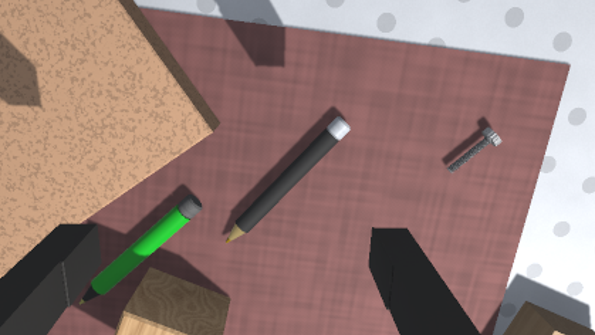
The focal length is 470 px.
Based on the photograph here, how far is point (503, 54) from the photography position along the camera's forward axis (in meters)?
0.226

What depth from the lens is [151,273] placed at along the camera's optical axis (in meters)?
0.238

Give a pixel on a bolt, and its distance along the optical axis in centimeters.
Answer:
(487, 139), 22.8 centimeters

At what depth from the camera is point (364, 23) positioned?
221 mm

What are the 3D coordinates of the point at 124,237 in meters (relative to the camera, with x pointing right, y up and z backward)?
(-0.091, -0.037, -0.241)

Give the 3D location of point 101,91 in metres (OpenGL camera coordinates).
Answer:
(-0.083, 0.032, -0.196)

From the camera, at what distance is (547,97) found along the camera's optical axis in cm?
23.0

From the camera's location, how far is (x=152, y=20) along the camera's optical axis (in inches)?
8.50

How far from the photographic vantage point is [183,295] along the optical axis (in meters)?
0.232

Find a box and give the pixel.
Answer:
(9, 129)

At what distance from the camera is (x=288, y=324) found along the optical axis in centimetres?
25.6

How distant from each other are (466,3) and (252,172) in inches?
5.01

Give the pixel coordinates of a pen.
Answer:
[144,247]

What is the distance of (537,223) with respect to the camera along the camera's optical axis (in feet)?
0.811
